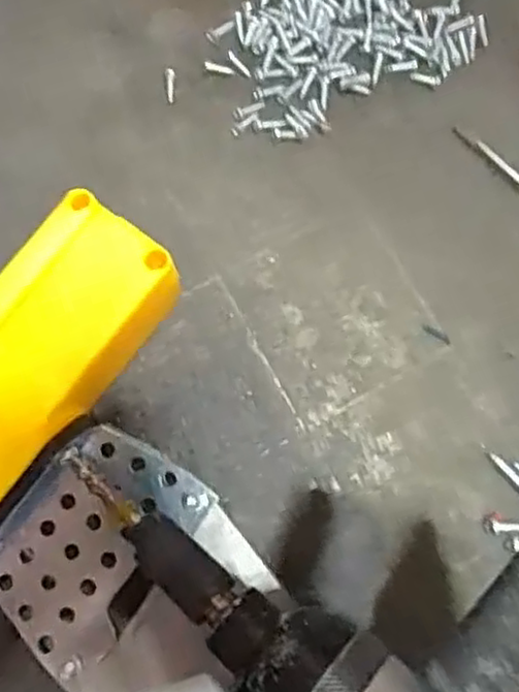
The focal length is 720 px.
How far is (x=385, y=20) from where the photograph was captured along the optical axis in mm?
306

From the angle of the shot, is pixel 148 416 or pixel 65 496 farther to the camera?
pixel 148 416

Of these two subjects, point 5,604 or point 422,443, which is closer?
point 5,604

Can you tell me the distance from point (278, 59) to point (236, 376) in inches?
5.38

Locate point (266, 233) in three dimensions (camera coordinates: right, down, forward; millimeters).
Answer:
(2, -47, 294)

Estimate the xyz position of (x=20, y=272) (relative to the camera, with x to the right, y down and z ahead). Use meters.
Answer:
(-0.078, -0.024, 0.225)

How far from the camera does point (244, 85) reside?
0.299 metres

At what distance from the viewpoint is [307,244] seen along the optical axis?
295 millimetres

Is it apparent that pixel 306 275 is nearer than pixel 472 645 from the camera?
No

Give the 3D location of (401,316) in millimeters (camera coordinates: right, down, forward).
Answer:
(55, -14, 296)

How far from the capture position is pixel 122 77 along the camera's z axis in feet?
0.949

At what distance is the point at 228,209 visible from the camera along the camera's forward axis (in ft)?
0.964

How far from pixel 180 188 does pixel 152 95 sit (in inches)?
1.67

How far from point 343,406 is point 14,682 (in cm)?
15.2

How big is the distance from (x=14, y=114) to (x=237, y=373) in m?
0.144

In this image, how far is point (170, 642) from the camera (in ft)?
0.752

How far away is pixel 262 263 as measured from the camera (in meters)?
0.291

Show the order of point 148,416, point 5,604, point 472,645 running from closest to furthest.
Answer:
point 472,645 → point 5,604 → point 148,416

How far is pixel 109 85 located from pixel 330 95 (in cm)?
9.4

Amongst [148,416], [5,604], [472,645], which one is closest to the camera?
[472,645]

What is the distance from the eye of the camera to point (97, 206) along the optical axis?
230 mm

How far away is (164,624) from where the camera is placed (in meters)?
0.230

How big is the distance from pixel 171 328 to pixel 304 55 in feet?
0.432
